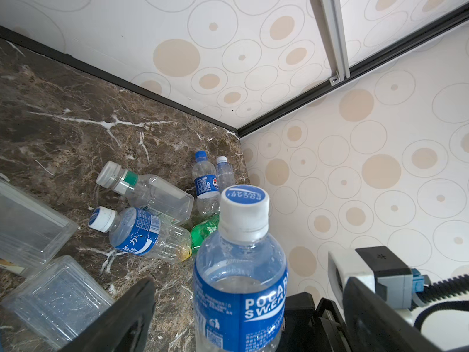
In a depth visualization where nearer surfaces are drawn brighter, which would appear brighter, the blue-capped bottle at (241, 260) or the green bottle at (201, 231)?
The blue-capped bottle.
Would a stick that only spans the distance from the camera to the green bottle at (201, 231) be long enough to touch the blue-capped bottle at (241, 260) from the camera?
Yes.
